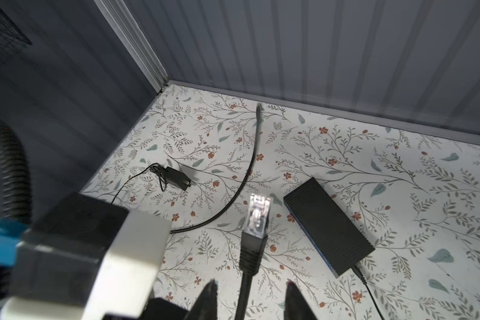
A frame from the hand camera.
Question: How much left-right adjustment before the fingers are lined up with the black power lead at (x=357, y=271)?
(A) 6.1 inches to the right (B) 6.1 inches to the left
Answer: A

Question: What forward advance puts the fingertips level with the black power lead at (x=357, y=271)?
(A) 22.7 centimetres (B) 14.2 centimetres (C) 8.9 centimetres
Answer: B

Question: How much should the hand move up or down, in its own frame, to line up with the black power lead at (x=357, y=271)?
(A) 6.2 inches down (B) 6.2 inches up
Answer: A

